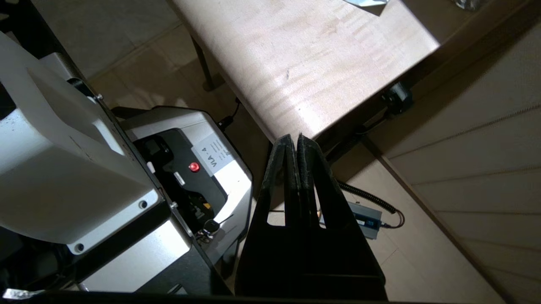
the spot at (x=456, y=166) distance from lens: 0.744 m
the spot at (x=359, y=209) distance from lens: 1.003 m
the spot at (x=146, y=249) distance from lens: 0.367 m
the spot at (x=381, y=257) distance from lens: 1.029 m
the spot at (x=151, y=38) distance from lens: 1.134 m
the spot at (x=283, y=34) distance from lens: 0.298 m
